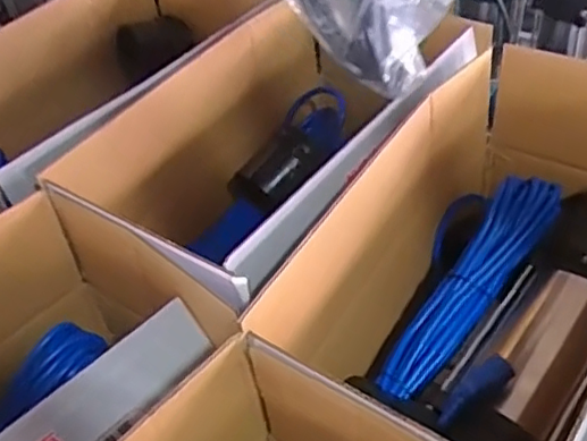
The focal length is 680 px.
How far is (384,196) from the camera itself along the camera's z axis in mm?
574

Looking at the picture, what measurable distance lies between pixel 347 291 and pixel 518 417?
0.563ft

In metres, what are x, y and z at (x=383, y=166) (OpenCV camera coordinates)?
(0.073, -0.044, 0.553)

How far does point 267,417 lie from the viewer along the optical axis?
49.3cm

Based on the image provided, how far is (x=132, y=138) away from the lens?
634 mm

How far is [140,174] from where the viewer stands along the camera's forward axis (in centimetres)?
66.0

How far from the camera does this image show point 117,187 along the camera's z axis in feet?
2.092

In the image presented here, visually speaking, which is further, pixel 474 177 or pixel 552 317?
pixel 474 177

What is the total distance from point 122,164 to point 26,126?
0.931 feet

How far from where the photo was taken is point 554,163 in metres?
0.685

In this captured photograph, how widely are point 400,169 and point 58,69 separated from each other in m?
0.478

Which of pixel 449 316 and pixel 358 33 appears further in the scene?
pixel 449 316

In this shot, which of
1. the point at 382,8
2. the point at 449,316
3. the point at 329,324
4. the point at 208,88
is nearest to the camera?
the point at 382,8

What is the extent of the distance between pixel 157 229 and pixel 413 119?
29.3 cm

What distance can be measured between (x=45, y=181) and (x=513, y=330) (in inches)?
16.42

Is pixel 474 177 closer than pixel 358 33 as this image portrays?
No

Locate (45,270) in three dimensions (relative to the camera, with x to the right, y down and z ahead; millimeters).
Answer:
(-212, 43, 592)

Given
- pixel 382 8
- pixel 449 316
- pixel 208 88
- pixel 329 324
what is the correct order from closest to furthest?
pixel 382 8, pixel 329 324, pixel 449 316, pixel 208 88

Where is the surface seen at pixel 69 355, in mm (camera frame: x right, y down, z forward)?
(-198, 119, 612)

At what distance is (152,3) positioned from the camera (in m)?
0.898

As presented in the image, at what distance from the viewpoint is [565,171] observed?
0.685 metres

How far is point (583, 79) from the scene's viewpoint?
2.004 ft

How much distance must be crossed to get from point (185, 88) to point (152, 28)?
0.656ft
